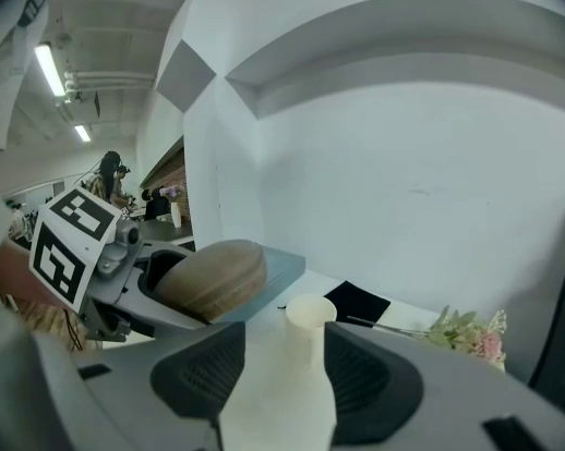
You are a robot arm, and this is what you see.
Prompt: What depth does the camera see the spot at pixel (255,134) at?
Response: Around 0.654 m.

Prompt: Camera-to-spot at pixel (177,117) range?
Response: Around 0.996 m.

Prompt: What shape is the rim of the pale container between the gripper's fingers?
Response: Round

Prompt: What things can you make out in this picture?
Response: There are dark gripper fingers, a pale cup, a bunch of flowers, a black cloth-like piece, a second device with black-and-white markers, and people in the background.

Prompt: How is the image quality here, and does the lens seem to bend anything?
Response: The picture is a bit soft and muted, with a wide-angle lens that makes straight edges look curved.

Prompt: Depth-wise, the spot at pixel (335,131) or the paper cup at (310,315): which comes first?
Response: The paper cup at (310,315).

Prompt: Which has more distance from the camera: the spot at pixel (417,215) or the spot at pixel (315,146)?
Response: The spot at pixel (315,146).

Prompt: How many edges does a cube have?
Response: A cube has twelve edges.

